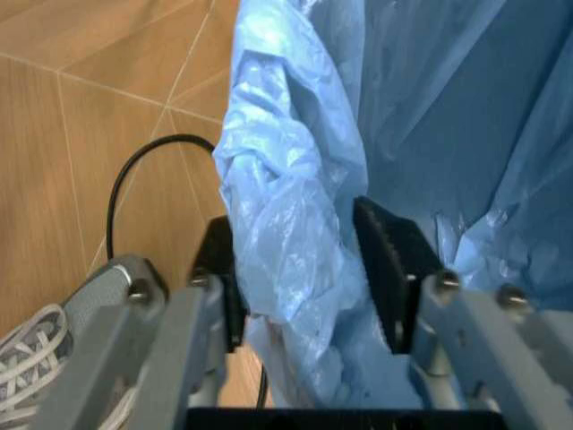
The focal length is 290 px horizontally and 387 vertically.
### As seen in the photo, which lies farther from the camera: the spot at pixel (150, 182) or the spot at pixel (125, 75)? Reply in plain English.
For the spot at pixel (150, 182) versus the spot at pixel (125, 75), the deeper object is the spot at pixel (125, 75).

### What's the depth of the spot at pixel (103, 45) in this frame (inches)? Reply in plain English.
The camera is separated from the spot at pixel (103, 45) by 17.6 inches.

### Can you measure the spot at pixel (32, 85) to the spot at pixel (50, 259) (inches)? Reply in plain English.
As the crow flies, the spot at pixel (32, 85) to the spot at pixel (50, 259) is 9.0 inches.

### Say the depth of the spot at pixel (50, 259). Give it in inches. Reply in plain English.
The spot at pixel (50, 259) lies at roughly 13.4 inches from the camera.

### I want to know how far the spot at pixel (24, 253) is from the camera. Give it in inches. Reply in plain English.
The estimated depth of the spot at pixel (24, 253) from the camera is 13.6 inches.

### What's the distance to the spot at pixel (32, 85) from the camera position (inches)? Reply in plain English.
The spot at pixel (32, 85) lies at roughly 16.9 inches from the camera.

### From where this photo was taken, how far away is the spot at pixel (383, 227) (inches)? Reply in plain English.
The camera sees the spot at pixel (383, 227) at a depth of 4.3 inches.

